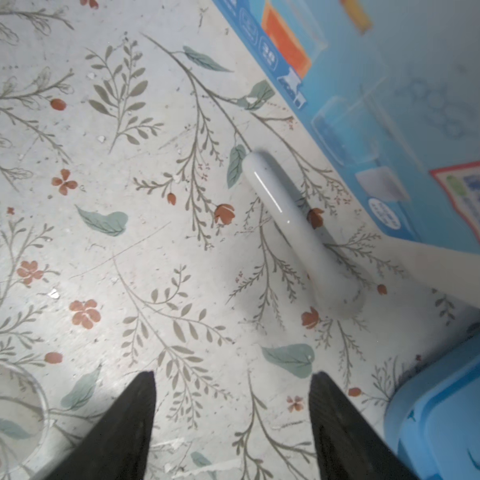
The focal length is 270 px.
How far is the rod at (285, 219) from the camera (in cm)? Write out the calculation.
Real size ≈ 9.5 cm
Edges: (243, 159), (353, 315)
Size in pixels = √((353 − 243)² + (315 − 159)²) = 191 px
Distance = focal length × real size ÷ size in pixels = 270 × 9.5 ÷ 191 = 13.4 cm
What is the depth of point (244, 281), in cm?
15.6
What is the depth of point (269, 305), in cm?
15.8
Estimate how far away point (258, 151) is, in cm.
15.3
